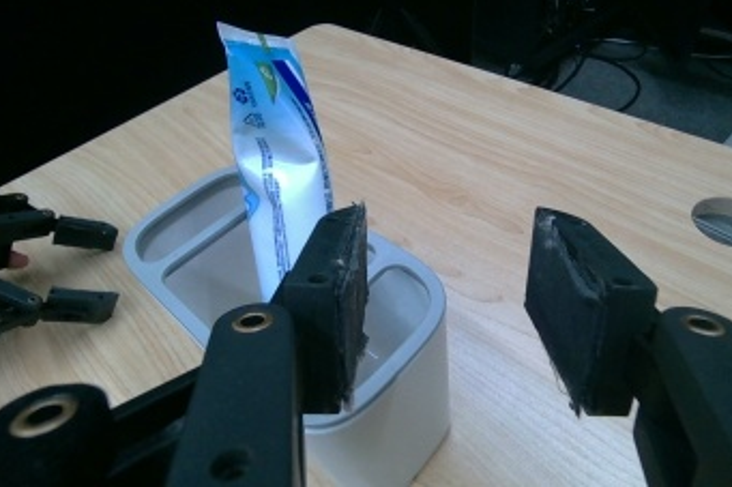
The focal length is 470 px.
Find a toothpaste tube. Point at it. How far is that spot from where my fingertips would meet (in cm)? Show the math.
Where the fingertips would meet: at (448, 256), depth ≈ 11.2 cm
Toothpaste tube: at (277, 144), depth ≈ 18.5 cm
Ahead = object depth - fingertip depth = 18.5 - 11.2 = 7.3 cm
Right of the fingertips ≈ -6.2 cm
Down from the fingertips ≈ -4.0 cm
Distance = √(ahead² + right² + down²) = √(7.3² + (-6.2)² + (-4.0)²) = 10.4 cm
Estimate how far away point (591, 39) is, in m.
1.728
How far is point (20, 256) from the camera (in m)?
0.341
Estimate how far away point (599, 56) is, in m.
1.718
